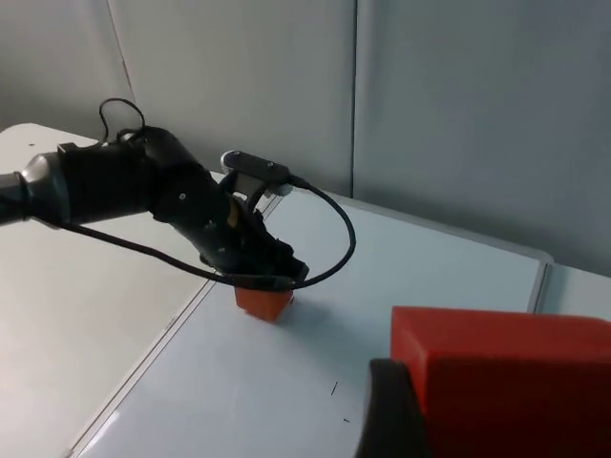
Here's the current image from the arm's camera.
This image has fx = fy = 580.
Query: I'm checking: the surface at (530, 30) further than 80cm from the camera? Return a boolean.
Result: false
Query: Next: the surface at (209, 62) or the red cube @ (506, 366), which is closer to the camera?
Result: red cube @ (506, 366)
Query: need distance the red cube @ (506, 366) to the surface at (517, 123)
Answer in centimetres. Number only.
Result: 64.7
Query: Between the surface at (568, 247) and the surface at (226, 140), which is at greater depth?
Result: surface at (226, 140)
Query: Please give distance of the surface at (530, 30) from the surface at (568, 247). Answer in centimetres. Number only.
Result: 29.8
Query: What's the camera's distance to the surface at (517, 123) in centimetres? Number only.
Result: 68.4
